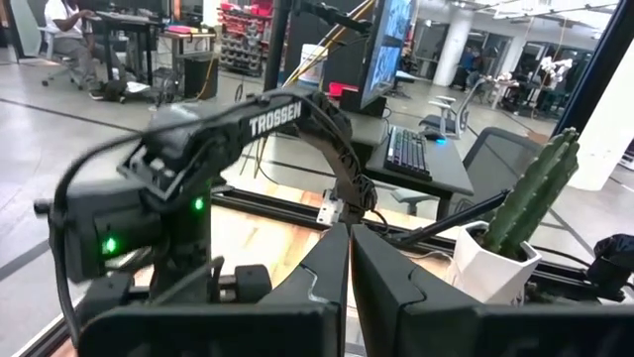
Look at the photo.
What is the depth value of point (490,150), in m?
Answer: Approximately 1.44 m.
What is the depth value of point (97,225), in m?
Answer: Approximately 0.24 m.
What is the depth value of point (430,62), in m?
Answer: Approximately 4.59 m.
What is the depth value of point (478,80), in m?
Answer: Approximately 4.46 m.
What is the depth value of point (348,211), in m?
Answer: Approximately 0.76 m.
